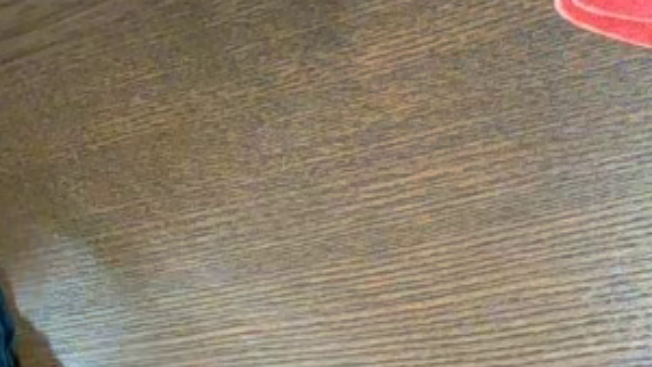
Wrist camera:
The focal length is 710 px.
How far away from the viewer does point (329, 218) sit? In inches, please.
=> 7.8in from the camera.
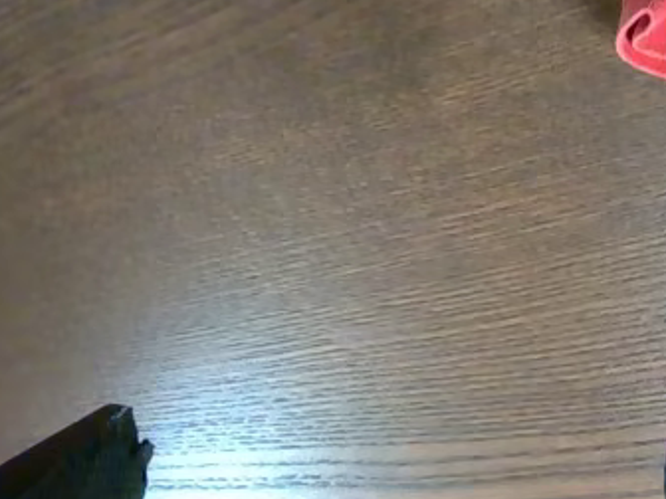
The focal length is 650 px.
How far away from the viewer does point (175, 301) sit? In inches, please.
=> 9.5in from the camera.
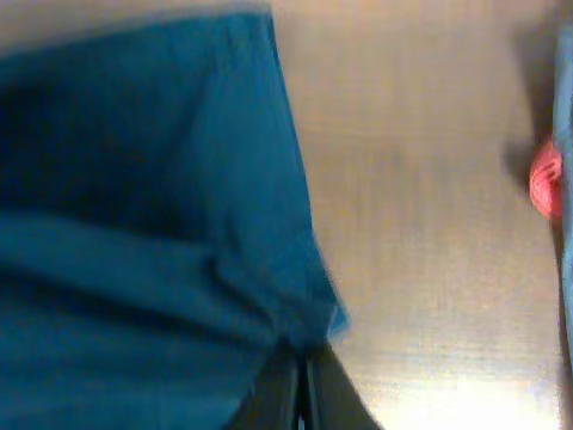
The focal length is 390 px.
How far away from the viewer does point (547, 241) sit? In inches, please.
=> 10.5in from the camera.
